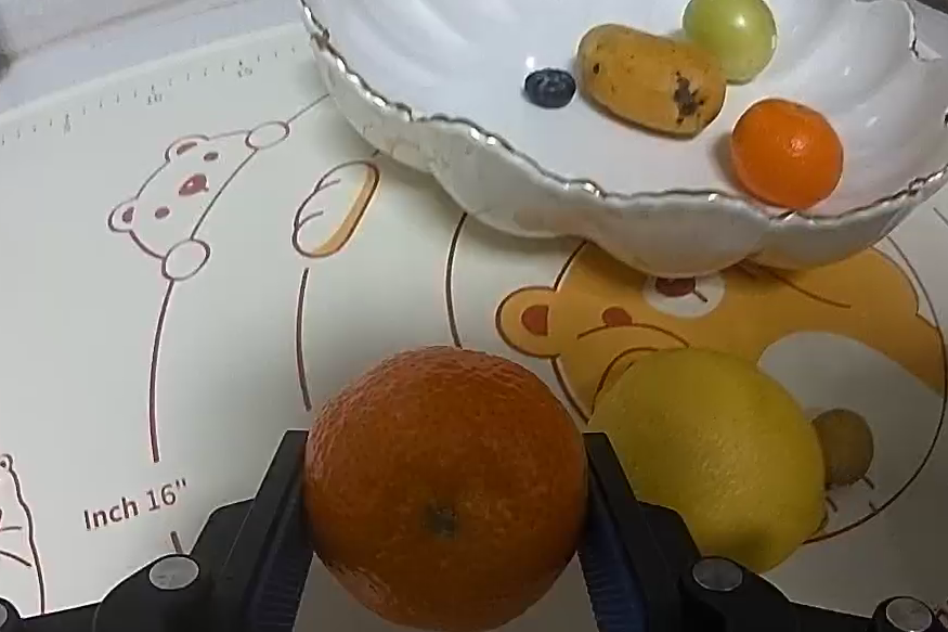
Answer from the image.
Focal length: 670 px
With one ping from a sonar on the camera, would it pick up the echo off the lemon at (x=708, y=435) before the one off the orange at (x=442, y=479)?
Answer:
No
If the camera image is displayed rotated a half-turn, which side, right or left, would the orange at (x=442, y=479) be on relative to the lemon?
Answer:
Right
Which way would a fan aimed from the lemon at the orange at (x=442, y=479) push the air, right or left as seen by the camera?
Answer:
Left
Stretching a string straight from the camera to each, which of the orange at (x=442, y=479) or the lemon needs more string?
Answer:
The lemon
